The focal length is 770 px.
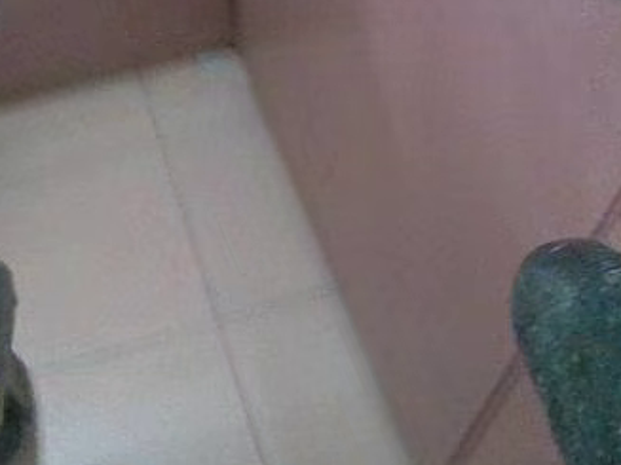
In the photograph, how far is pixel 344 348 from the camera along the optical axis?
84.8 centimetres

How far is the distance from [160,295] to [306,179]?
0.710 feet

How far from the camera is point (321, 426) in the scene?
31.37 inches

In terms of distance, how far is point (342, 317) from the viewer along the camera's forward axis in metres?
0.87

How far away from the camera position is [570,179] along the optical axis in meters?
0.35

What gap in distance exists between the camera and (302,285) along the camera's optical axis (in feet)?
2.92

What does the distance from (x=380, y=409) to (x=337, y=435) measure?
2.15 inches

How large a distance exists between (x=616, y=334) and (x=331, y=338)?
78.2cm

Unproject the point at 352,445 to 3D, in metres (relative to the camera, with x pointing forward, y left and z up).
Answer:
(0.786, -0.041, -0.217)

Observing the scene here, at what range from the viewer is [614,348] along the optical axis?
8.1 centimetres

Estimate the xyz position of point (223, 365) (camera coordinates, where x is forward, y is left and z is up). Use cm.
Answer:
(82.9, 9.6, -14.5)

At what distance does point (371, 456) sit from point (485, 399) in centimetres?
28.6

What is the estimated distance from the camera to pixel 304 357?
2.759ft

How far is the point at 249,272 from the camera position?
0.90 metres

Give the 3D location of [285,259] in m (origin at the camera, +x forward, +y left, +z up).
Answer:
(0.908, 0.030, -0.031)

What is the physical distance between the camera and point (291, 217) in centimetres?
94.3
